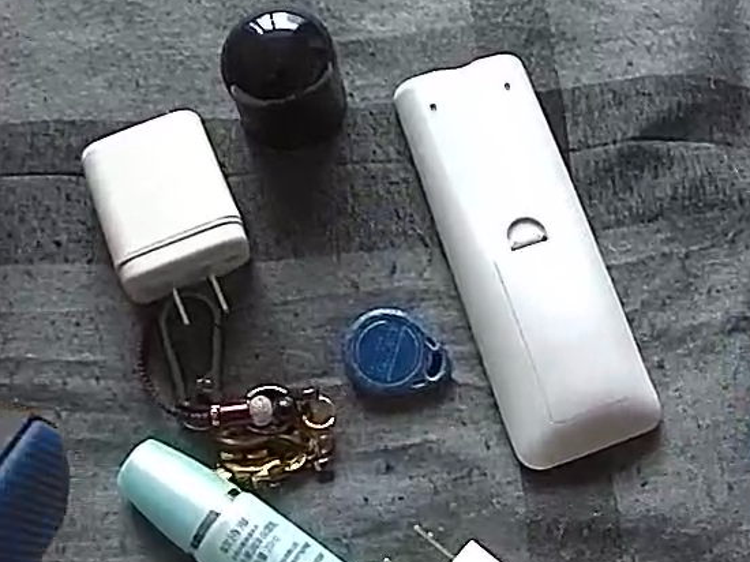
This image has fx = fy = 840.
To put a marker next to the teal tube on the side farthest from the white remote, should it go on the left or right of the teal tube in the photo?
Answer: left
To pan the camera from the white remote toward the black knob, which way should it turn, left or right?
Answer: left
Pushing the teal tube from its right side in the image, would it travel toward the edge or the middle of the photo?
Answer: the edge
